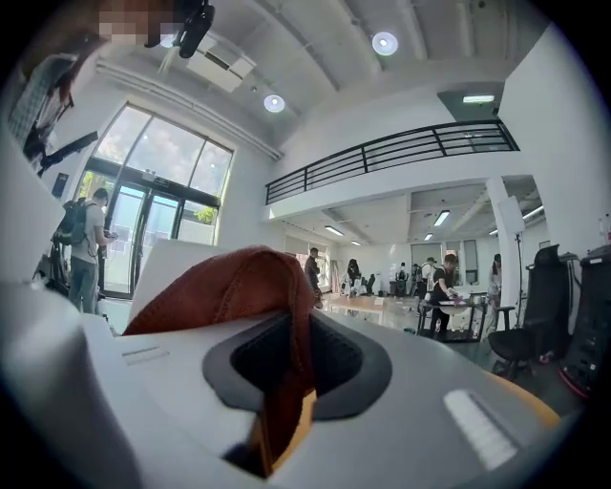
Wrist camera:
1. How much farther than the cloth at column 239, row 287 is pixel column 400, row 308 from the camera? Roughly is fine.
12 feet, approximately.
2. Would you say pixel column 400, row 155 or pixel column 341, row 372 is farther from the camera?
Pixel column 400, row 155 is further away.
3. Is pixel column 326, row 350 more remote from the camera than pixel column 409, row 185? (yes/no)
no
4. What depth does the camera see pixel column 403, row 152 at? Roughly is fine.
7 feet.
5. Along the viewing direction, how far away is pixel column 324, row 108? Roughly is fine.
Pixel column 324, row 108 sits about 11 feet away.
6. If you measured straight from pixel column 326, row 350 to pixel column 409, row 185 with a ruler, what would you get? Roughly is fine.
I'd say 9 feet.
